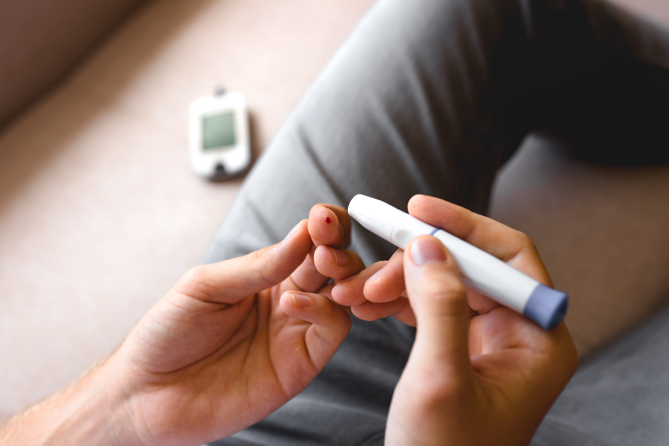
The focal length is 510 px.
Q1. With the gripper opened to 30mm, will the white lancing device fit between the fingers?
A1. Yes.

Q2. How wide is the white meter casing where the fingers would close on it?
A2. 53mm.

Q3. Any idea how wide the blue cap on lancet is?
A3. 18mm.

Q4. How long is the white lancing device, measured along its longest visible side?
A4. 103mm.

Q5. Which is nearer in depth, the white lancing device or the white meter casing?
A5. The white lancing device.

